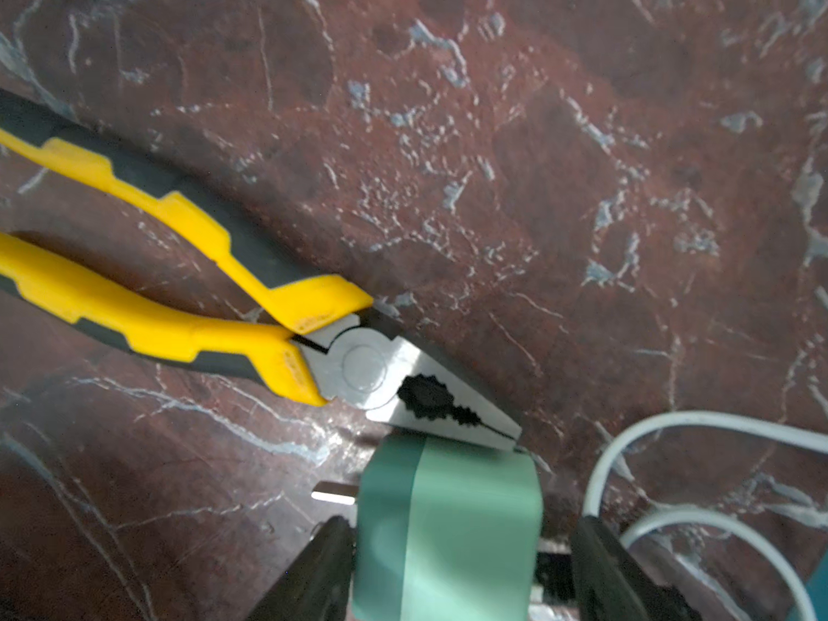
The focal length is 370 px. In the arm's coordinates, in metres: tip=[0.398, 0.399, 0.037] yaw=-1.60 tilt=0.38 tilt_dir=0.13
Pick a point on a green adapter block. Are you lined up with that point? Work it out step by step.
Green adapter block: pixel (449, 499)
Spot straight below the gripper: (463, 535)
Error right in the image ≈ -0.003 m
Error up in the image ≈ 0.012 m
Image right, in the arm's axes = (cos(yaw), sin(yaw)) = (cos(-1.60), sin(-1.60)) = (-0.029, -1.000)
Image up, in the arm's axes = (-sin(yaw), cos(yaw)) = (1.000, -0.029)
Move = error right × image right + error up × image up = -0.003 × (-0.029, -1.000) + 0.012 × (1.000, -0.029) = (0.012, 0.003) m
Target = tip + move = (0.398, 0.399) + (0.012, 0.003) = (0.410, 0.402) m
Distance to move = √(0.012² + 0.003²) = 0.012 m
Lined up (within 0.02 m)? 0.012 < 0.02, so yes
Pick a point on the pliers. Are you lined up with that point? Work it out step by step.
Pliers: pixel (336, 353)
Spot straight below the gripper: (463, 535)
Error right in the image ≈ -0.034 m
Error up in the image ≈ 0.043 m
Image right, in the arm's axes = (cos(yaw), sin(yaw)) = (cos(-1.60), sin(-1.60)) = (-0.029, -1.000)
Image up, in the arm's axes = (-sin(yaw), cos(yaw)) = (1.000, -0.029)
Move = error right × image right + error up × image up = -0.034 × (-0.029, -1.000) + 0.043 × (1.000, -0.029) = (0.044, 0.033) m
Target = tip + move = (0.398, 0.399) + (0.044, 0.033) = (0.442, 0.432) m
Distance to move = √(0.044² + 0.033²) = 0.055 m
Lined up (within 0.02 m)? 0.055 ≥ 0.02, so no
